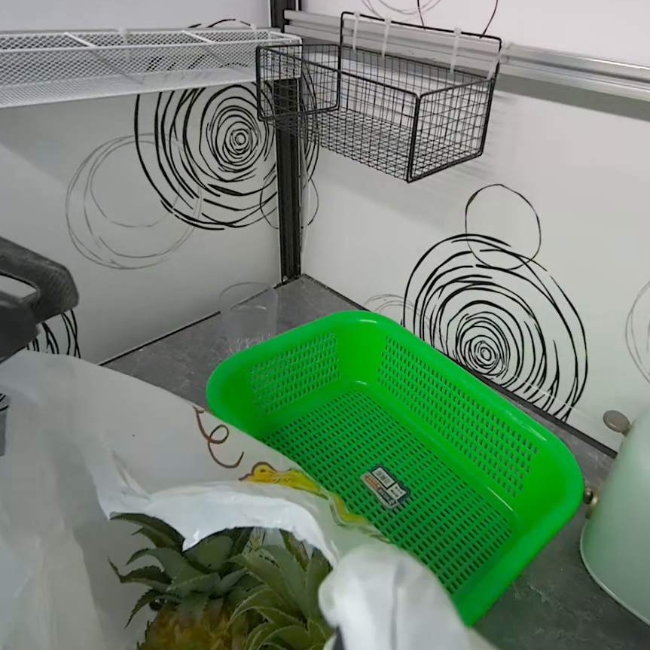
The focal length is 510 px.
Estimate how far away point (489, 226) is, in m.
0.727
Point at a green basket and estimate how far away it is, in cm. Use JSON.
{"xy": [410, 439], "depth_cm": 64.3}
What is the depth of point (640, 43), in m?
0.527
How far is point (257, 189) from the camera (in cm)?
91.0
